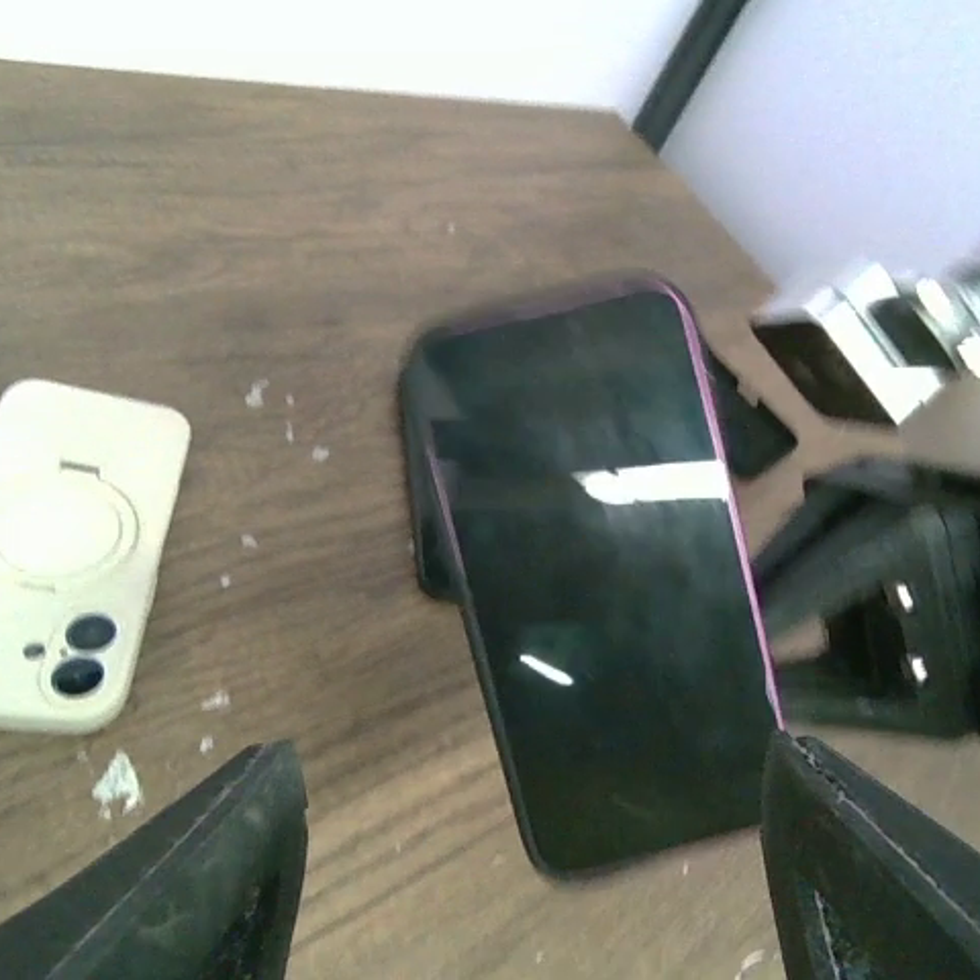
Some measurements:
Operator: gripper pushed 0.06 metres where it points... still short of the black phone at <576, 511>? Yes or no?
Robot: Yes.
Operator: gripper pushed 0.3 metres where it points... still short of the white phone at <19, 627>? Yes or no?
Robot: No.
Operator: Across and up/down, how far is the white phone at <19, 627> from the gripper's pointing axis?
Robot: Left by 7.1 inches and down by 3.5 inches.
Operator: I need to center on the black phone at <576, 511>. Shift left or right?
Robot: Right.
